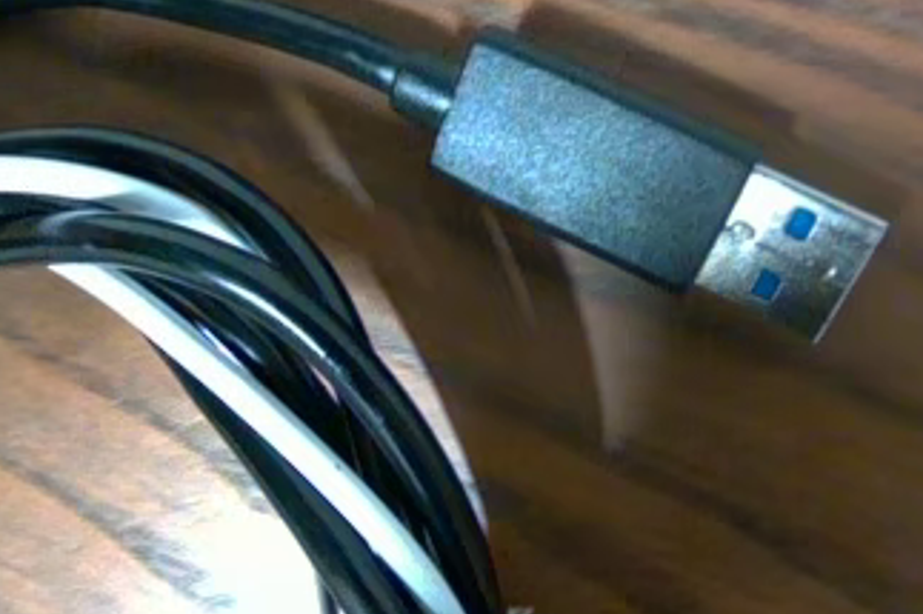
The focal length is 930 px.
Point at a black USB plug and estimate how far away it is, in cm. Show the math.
Location: (635, 181)
Edge pixels: (598, 252), (664, 109)
Size in the image = √((664 - 598)² + (252 - 109)²) = 157 px
Actual size ≈ 1.4 cm
Distance = focal length × actual size / size in the image = 930 × 1.4 / 157 = 8.3 cm
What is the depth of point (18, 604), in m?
0.117
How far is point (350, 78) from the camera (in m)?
0.098
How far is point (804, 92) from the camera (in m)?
0.086
